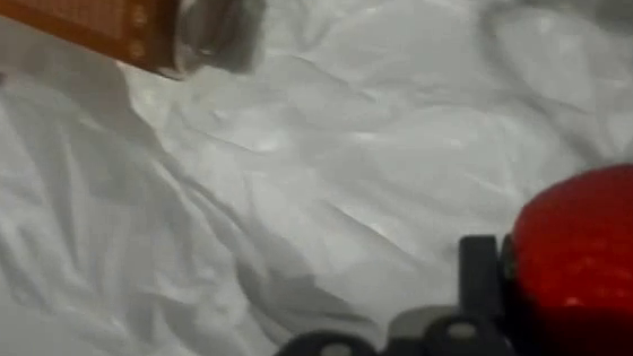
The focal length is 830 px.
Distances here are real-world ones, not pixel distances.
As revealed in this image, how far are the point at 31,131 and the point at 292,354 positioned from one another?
0.20 m

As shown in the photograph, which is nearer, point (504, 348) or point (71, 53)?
point (504, 348)

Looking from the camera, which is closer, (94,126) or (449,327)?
(449,327)

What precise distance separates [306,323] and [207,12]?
0.432 ft

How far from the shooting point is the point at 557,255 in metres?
0.14

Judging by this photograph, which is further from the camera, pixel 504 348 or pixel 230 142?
pixel 230 142

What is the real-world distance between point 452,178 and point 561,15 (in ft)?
0.23

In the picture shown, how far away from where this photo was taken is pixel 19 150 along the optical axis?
0.952 ft

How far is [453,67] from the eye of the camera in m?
0.27

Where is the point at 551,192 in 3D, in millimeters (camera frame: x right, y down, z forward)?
(45, 3, 154)

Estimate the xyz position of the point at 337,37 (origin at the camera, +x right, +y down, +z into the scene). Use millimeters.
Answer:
(7, -47, 278)

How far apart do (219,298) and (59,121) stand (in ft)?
0.26

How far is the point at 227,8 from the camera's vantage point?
28.2 cm

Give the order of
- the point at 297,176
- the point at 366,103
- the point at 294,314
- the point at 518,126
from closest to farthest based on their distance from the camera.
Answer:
the point at 518,126 < the point at 366,103 < the point at 297,176 < the point at 294,314

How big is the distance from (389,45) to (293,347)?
0.545 ft

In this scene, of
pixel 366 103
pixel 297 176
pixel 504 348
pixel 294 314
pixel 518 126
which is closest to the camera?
pixel 504 348

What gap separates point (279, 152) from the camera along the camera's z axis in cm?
31.2

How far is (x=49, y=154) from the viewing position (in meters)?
0.29

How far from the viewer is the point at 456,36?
261 mm

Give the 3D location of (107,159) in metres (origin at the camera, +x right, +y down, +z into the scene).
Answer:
(-0.071, -0.006, 0.306)

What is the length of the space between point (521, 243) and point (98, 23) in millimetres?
168

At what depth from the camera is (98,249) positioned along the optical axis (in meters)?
0.29

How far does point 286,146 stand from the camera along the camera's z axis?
31.0 centimetres
